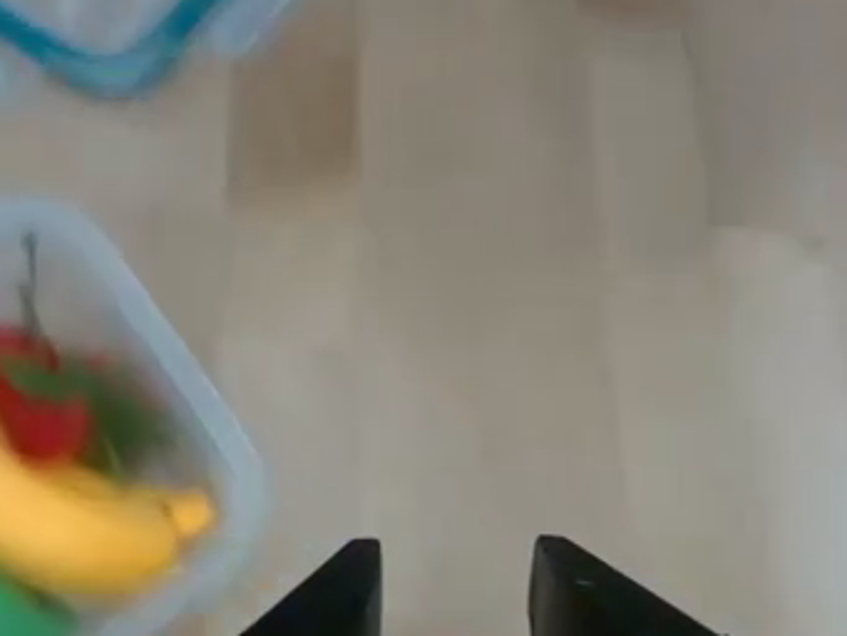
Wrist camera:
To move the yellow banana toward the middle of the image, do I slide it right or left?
Right.

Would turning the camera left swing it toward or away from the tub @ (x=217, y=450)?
Toward.

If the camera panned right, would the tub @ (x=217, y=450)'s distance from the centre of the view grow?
Yes.

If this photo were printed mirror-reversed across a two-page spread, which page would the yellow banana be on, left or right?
Right.

